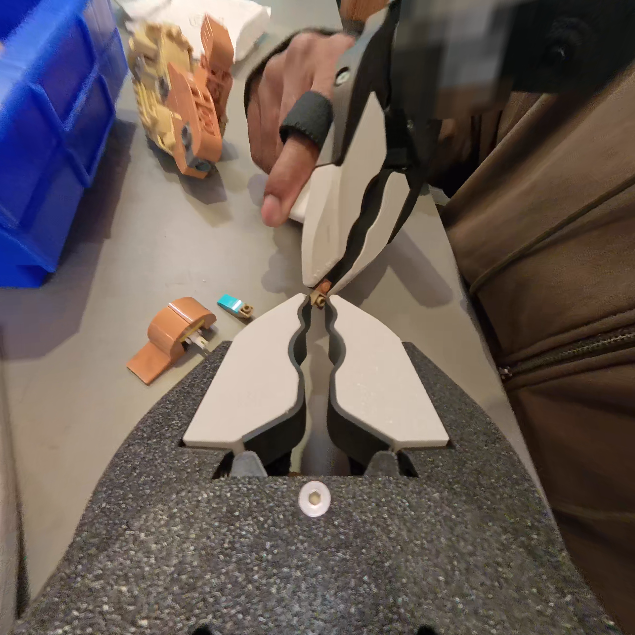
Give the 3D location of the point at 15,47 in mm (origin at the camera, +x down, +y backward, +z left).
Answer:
(-119, -118, 134)

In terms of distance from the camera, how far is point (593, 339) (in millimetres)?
149

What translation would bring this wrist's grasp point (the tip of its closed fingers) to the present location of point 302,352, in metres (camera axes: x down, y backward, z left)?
(0.024, 0.035, 0.005)

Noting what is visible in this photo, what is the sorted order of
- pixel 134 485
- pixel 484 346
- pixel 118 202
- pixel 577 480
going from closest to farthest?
1. pixel 134 485
2. pixel 577 480
3. pixel 118 202
4. pixel 484 346

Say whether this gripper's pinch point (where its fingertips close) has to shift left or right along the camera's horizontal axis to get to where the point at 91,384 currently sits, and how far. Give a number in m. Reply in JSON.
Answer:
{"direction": "left", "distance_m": 0.113}

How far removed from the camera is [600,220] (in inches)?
5.92

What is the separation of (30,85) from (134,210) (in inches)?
3.14

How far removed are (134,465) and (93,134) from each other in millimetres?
202

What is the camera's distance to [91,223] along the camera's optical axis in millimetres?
174

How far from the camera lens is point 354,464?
0.150 m

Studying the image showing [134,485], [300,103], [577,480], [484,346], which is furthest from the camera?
[484,346]

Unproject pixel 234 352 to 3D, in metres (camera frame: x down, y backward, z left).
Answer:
(0.012, -0.090, 0.028)

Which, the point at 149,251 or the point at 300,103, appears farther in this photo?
the point at 149,251

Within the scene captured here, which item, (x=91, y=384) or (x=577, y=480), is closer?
(x=91, y=384)

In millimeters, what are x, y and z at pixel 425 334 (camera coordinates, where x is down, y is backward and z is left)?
(13, -209, -84)

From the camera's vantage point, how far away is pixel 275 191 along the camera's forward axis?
0.139 m

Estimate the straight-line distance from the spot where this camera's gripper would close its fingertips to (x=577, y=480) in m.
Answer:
0.187

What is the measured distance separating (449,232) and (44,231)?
1.025ft

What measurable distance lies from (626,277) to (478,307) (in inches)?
4.10

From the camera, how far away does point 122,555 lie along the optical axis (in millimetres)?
43

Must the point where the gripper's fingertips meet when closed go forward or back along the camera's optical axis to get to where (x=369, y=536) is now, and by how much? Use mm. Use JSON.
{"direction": "back", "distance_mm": 99}

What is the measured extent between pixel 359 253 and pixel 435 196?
242mm

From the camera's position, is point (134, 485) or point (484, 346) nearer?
point (134, 485)

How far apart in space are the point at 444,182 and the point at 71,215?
1.184 feet

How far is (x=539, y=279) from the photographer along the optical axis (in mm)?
177

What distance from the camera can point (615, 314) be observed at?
141mm

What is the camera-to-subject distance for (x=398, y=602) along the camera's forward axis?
0.038m
